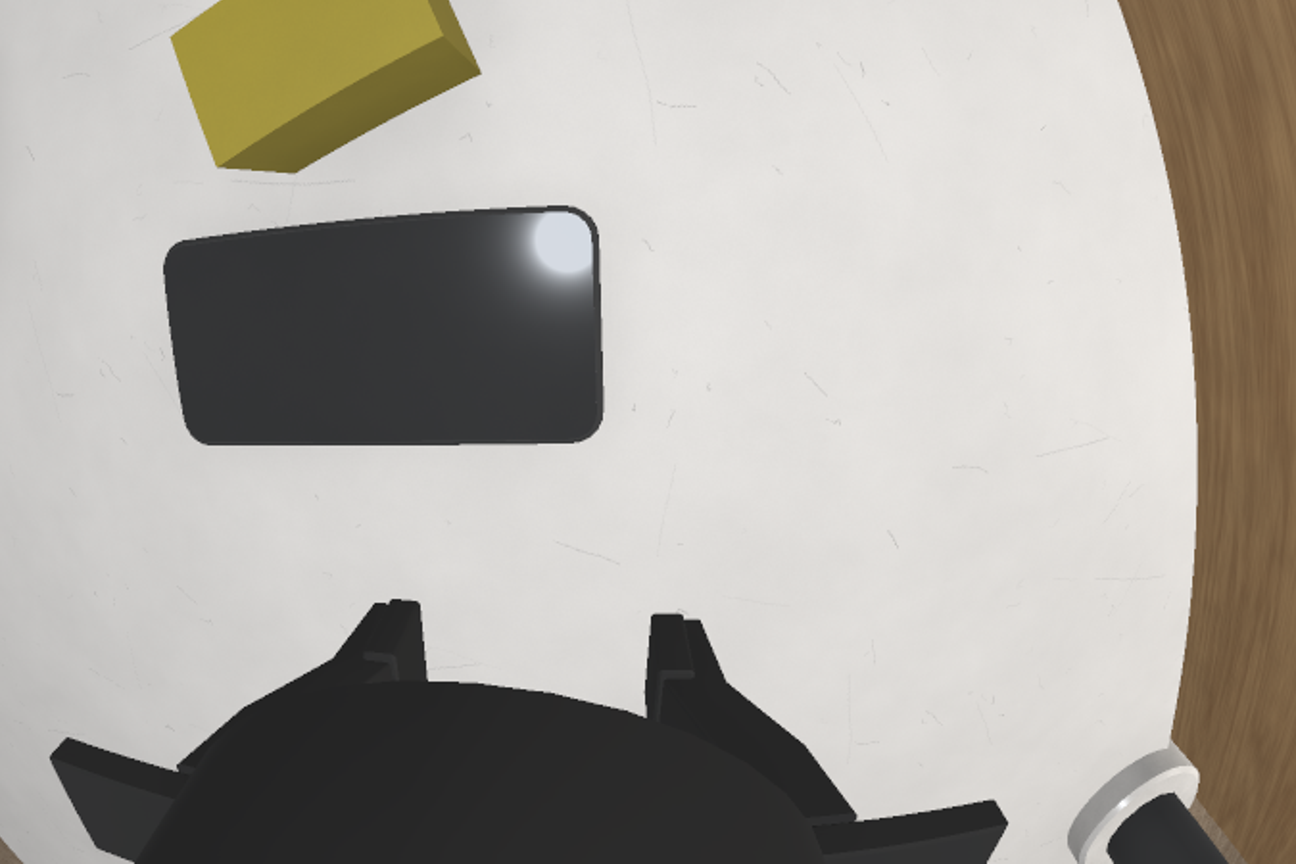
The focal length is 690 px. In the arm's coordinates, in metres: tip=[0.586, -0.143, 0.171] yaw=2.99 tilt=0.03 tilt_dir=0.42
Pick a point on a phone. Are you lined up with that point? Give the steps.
Phone: at (392, 331)
Where the gripper would land: (570, 467)
Offset right in the picture ~ -0.056 m
Offset up in the picture ~ 0.044 m
Picture right, in the arm's axes = (cos(yaw), sin(yaw)) = (cos(2.99), sin(2.99)) = (-0.989, 0.151)
Picture up, in the arm's axes = (-sin(yaw), cos(yaw)) = (-0.151, -0.989)
Move = offset right * picture right + offset up * picture up = -0.056 * (-0.989, 0.151) + 0.044 * (-0.151, -0.989) = (0.049, -0.052) m
Target = tip + move = (0.586, -0.143) + (0.049, -0.052) = (0.635, -0.195) m
Length of the move = sqrt(0.049**2 + (-0.052)**2) = 0.071 m
Lined up (within 0.02 m)? 0.071 >= 0.02, so no
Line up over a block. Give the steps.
Block: at (319, 52)
Where the gripper would land: (570, 467)
Offset right in the picture ~ -0.064 m
Offset up in the picture ~ 0.123 m
Picture right, in the arm's axes = (cos(yaw), sin(yaw)) = (cos(2.99), sin(2.99)) = (-0.989, 0.151)
Picture up, in the arm's axes = (-sin(yaw), cos(yaw)) = (-0.151, -0.989)
Move = offset right * picture right + offset up * picture up = -0.064 * (-0.989, 0.151) + 0.123 * (-0.151, -0.989) = (0.045, -0.131) m
Target = tip + move = (0.586, -0.143) + (0.045, -0.131) = (0.631, -0.274) m
Length of the move = sqrt(0.045**2 + (-0.131)**2) = 0.139 m
Lined up before the move (within 0.02 m)? 0.139 >= 0.02, so no
